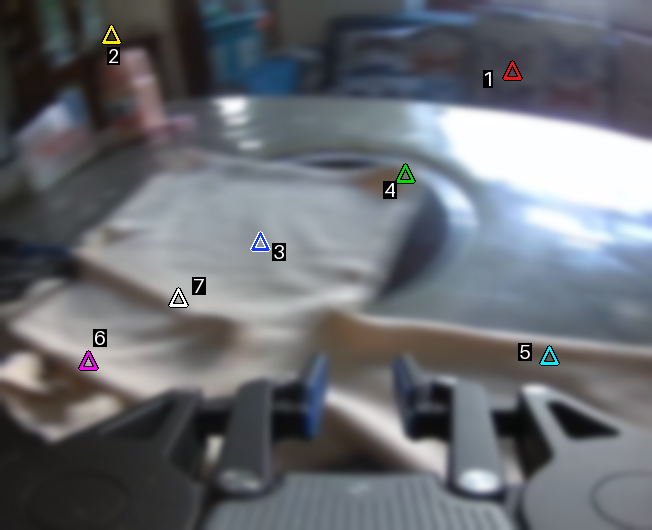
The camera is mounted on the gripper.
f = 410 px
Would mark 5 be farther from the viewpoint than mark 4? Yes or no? No.
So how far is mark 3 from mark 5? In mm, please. 234
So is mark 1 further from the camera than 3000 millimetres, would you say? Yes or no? No.
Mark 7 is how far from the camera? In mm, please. 267
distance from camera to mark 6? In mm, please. 217
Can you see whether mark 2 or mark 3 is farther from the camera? mark 2
